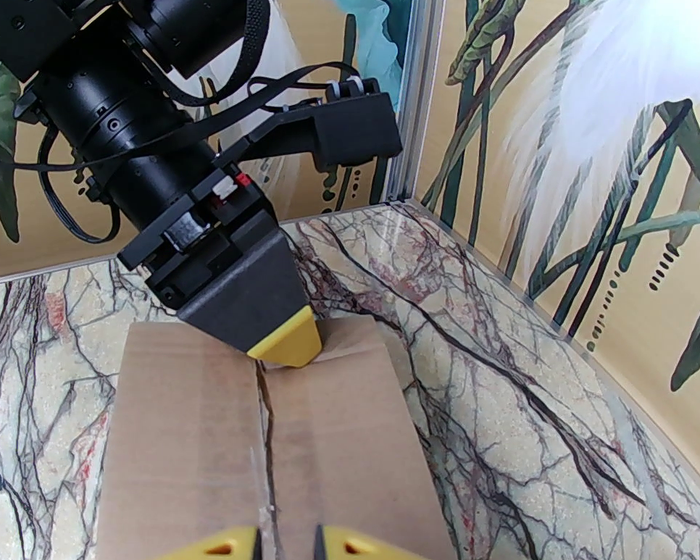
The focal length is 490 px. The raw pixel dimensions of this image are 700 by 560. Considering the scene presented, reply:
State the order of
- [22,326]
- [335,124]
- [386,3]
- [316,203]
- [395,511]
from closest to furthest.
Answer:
[395,511]
[335,124]
[22,326]
[386,3]
[316,203]

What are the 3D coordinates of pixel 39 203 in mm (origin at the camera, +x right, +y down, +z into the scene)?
(-386, -95, 514)

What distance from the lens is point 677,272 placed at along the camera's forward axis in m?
0.406

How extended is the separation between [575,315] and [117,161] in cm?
52.2

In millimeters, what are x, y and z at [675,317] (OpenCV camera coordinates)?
(344, 42, 415)

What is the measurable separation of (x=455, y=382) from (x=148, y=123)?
14.14 inches

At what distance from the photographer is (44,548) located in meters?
0.254

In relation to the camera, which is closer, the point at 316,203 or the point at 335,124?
the point at 335,124

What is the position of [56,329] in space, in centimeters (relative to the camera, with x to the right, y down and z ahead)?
(-29.4, 5.4, 42.6)

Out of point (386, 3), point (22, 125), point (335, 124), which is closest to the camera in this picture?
point (335, 124)

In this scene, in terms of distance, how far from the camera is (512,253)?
0.619 metres

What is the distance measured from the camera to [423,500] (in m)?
0.181

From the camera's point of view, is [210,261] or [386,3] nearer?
[210,261]

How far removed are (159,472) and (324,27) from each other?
1.883 feet

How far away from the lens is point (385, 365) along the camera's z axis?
0.243 m

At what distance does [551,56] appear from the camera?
480mm

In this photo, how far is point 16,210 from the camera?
50.0cm

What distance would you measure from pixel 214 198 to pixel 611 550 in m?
0.405

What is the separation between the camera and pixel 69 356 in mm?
403

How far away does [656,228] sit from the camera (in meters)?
0.420

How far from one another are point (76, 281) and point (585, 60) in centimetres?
62.2

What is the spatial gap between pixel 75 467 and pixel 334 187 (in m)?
0.548

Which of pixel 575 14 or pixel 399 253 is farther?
pixel 399 253
